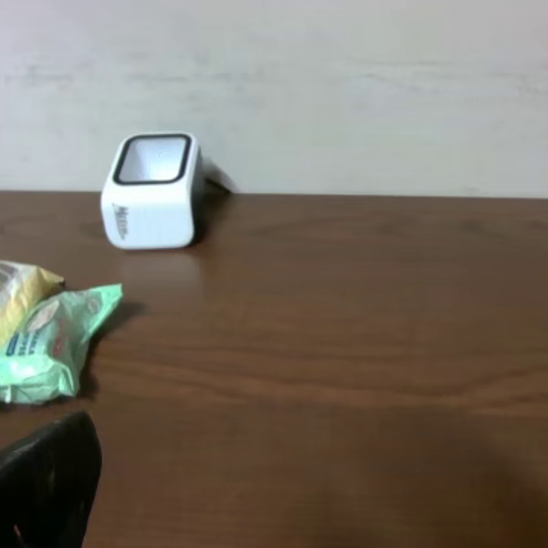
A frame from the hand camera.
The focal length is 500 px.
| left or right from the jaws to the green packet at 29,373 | Left |
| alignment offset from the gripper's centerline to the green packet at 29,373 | Left: 19.4 centimeters and down: 11.2 centimeters |
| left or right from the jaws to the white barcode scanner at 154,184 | Left |
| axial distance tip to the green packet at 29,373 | 17.7 centimeters |
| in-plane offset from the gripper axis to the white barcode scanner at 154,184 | Left: 18.3 centimeters and down: 5.0 centimeters |
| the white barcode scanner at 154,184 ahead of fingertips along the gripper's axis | 39.5 centimeters |
